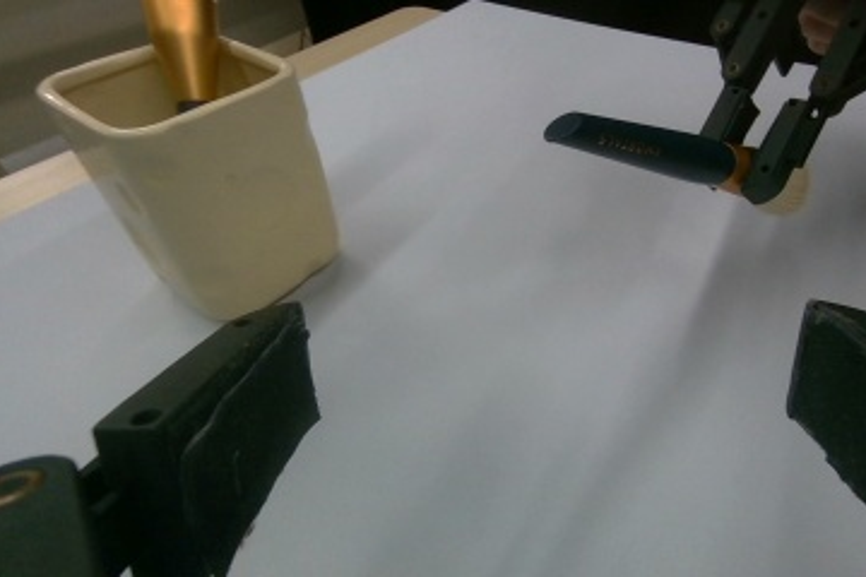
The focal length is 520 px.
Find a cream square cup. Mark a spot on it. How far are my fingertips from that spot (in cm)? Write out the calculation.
Where the fingertips would meet: pixel (540, 323), depth ≈ 11.4 cm
Cream square cup: pixel (208, 174), depth ≈ 20.7 cm
Ahead = object depth - fingertip depth = 20.7 - 11.4 = 9.3 cm
Right of the fingertips ≈ -12.5 cm
Down from the fingertips ≈ -5.3 cm
Total distance = √(ahead² + right² + down²) = √(9.3² + (-12.5)² + (-5.3)²) = 16.5 cm
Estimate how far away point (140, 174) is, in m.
0.195
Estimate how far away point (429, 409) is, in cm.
22.9
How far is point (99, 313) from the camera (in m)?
0.269
